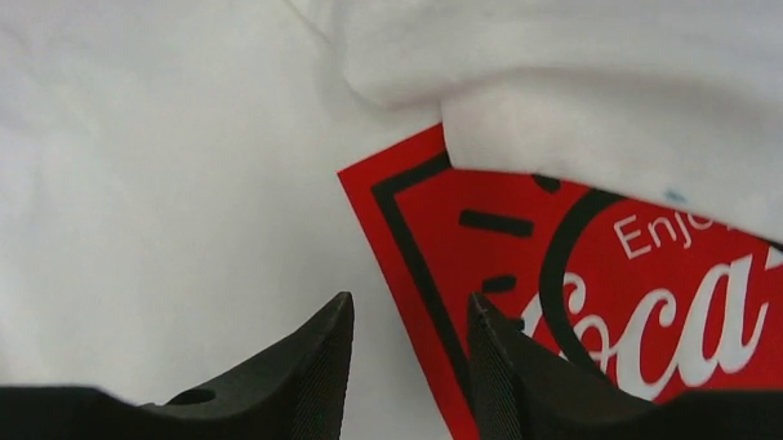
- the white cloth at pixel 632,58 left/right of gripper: right
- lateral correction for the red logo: right
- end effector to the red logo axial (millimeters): 13
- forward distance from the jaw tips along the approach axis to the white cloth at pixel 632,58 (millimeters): 77
